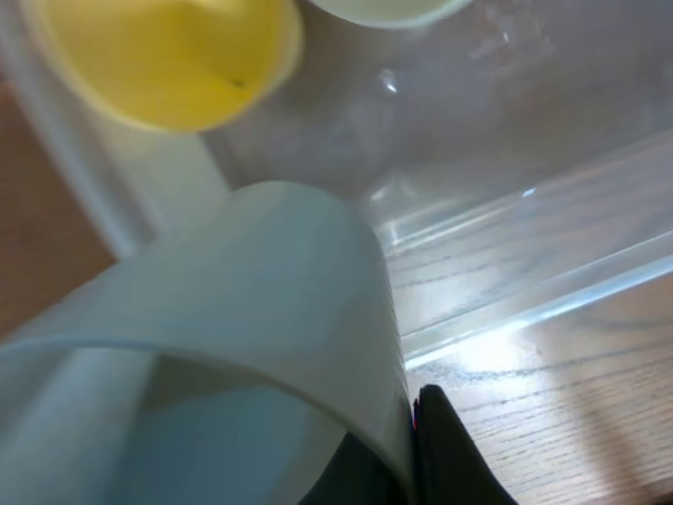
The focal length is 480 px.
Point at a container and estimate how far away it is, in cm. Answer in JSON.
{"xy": [565, 139], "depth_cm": 24.2}
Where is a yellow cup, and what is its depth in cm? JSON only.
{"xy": [172, 45], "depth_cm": 20.0}
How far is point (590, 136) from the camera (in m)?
0.24
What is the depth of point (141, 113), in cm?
15.8
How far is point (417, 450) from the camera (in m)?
0.07
